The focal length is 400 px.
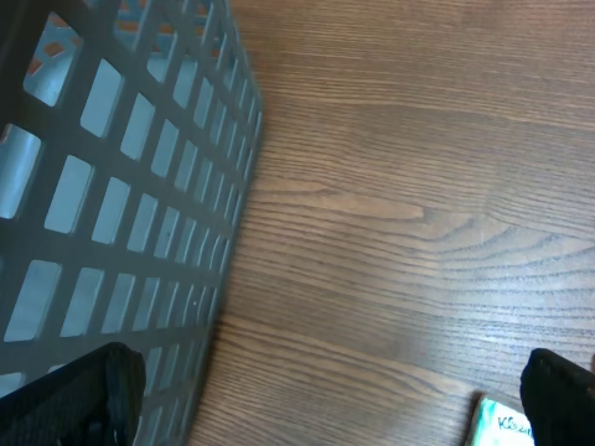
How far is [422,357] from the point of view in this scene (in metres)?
0.296

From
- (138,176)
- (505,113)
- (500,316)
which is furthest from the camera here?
(505,113)

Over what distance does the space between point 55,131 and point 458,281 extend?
0.890 feet

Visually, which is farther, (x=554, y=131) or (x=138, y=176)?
(x=554, y=131)

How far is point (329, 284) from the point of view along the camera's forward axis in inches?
12.78

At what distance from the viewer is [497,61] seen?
0.333 metres

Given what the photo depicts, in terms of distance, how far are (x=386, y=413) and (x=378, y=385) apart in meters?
0.020

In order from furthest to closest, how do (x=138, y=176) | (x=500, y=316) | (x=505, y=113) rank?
1. (x=505, y=113)
2. (x=500, y=316)
3. (x=138, y=176)

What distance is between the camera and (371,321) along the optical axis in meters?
0.310

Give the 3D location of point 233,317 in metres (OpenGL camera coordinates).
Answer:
(-0.052, -0.078, -0.337)

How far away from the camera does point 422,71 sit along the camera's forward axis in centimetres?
34.7

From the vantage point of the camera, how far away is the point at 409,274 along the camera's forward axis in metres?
0.311

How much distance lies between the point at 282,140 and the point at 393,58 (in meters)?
0.125

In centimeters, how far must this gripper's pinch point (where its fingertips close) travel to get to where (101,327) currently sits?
12.4

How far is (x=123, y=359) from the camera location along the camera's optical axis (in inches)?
3.73

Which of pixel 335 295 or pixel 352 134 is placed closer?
pixel 335 295

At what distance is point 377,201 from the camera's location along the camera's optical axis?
33.0 centimetres

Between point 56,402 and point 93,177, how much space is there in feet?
0.349

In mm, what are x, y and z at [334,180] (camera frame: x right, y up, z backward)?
(32, 36, -344)

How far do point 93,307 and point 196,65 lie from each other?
13.4 cm

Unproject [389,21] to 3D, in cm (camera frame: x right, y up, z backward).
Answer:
(8.6, 18.7, -36.7)

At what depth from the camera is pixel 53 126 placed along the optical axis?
13.8 cm

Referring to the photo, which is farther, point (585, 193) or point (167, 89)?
point (585, 193)

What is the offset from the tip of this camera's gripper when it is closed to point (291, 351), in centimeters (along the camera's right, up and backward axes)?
(-1.0, -6.8, -22.5)

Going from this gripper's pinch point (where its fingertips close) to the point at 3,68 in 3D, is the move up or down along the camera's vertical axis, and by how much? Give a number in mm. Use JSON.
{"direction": "up", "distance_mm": 77}

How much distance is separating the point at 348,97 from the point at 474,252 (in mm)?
172

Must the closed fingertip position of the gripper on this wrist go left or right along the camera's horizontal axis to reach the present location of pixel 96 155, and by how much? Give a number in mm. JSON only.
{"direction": "left", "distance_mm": 83}
